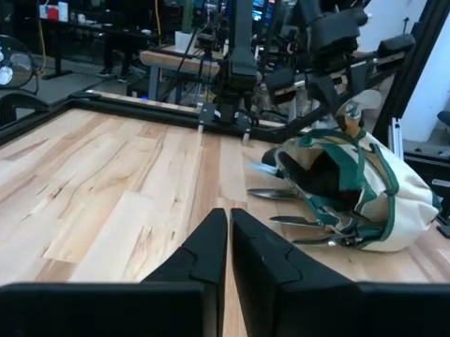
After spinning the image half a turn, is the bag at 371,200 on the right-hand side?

no

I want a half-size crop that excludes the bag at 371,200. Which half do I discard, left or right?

right

